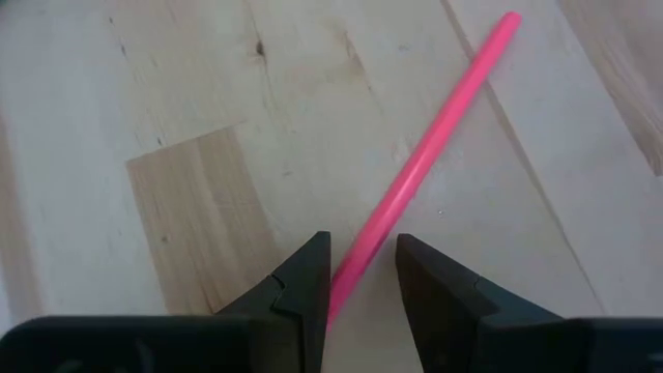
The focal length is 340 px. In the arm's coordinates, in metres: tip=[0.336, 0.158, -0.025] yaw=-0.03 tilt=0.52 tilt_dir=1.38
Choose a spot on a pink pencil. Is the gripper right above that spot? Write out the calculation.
Pink pencil: at (424, 165)
Spot straight below the gripper: (365, 246)
Error right in the image: about 0.017 m
Error up in the image: about 0.025 m
Image right, in the arm's axes = (cos(yaw), sin(yaw)) = (cos(-0.03), sin(-0.03)) = (1.000, -0.030)
Image up, in the arm's axes = (-sin(yaw), cos(yaw)) = (0.030, 1.000)
Move = error right * image right + error up * image up = 0.017 * (1.000, -0.030) + 0.025 * (0.030, 1.000) = (0.018, 0.024) m
Goal = tip + move = (0.336, 0.158) + (0.018, 0.024) = (0.354, 0.182) m
Length of the move = sqrt(0.018^2 + 0.024^2) = 0.030 m
Lined up (within 0.02 m)? 0.030 >= 0.02, so no
